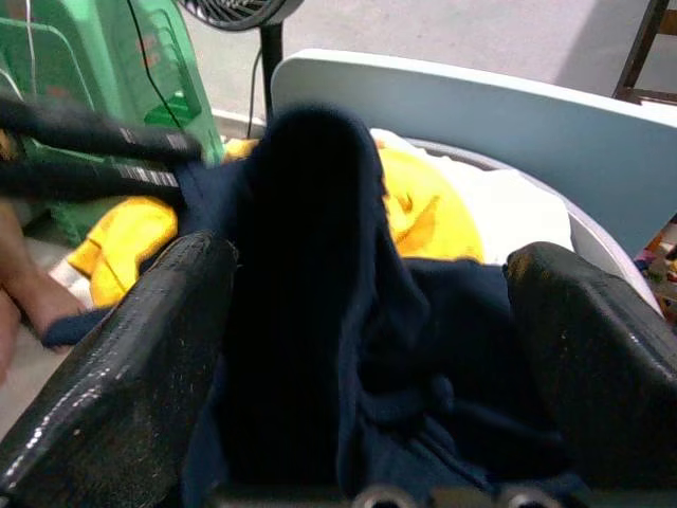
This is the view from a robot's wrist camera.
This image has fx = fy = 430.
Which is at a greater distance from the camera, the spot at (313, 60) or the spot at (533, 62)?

spot at (533, 62)

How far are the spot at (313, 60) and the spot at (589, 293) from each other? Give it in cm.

38.2

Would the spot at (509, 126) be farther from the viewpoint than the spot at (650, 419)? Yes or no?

yes

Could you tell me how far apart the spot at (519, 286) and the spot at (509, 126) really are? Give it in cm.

31.1

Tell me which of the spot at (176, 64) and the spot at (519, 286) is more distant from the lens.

spot at (176, 64)

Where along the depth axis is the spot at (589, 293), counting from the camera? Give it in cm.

7.3

